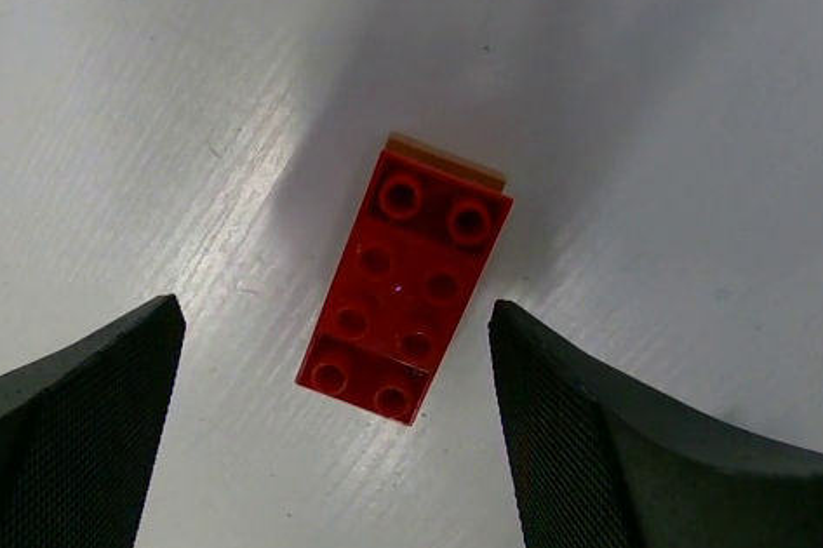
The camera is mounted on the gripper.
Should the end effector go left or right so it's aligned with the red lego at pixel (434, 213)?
right
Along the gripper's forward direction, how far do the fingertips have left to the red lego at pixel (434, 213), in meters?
roughly 0.021 m
